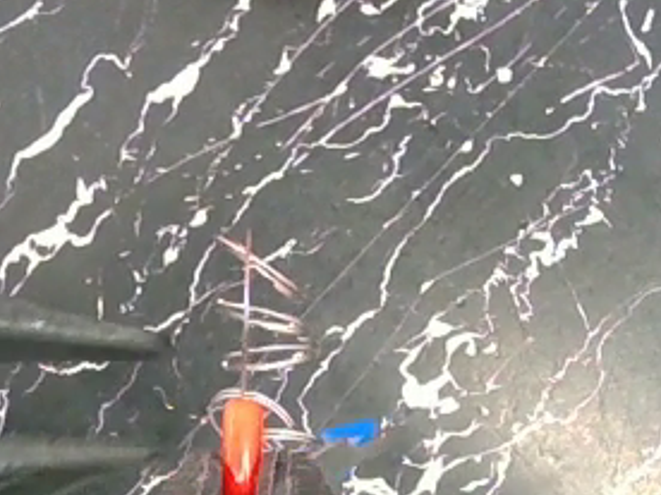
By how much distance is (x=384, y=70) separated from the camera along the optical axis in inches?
17.66

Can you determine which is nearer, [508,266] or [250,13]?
[508,266]

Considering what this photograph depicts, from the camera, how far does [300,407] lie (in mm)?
418

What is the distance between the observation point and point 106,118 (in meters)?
0.47

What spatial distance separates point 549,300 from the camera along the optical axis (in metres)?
0.41

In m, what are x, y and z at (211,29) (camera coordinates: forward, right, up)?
(0.473, -0.058, 0.105)

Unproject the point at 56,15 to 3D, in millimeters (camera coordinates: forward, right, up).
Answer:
(494, -141, 118)

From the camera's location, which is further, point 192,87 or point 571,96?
point 192,87

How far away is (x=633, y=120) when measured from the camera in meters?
0.42

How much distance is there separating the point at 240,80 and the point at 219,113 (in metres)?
0.02

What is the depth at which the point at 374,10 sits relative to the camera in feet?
1.50

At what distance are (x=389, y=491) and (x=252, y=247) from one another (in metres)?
0.13

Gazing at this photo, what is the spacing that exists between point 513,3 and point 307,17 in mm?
96

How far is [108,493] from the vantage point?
42.7cm

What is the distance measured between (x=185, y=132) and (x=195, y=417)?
0.452ft

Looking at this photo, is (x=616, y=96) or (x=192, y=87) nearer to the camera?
(x=616, y=96)

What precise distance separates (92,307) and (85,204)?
0.170 feet

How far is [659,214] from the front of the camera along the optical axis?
407 mm

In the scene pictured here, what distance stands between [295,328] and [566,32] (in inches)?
7.03

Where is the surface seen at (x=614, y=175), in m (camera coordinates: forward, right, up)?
(0.415, 0.122, 0.030)

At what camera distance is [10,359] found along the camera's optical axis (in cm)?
29.6
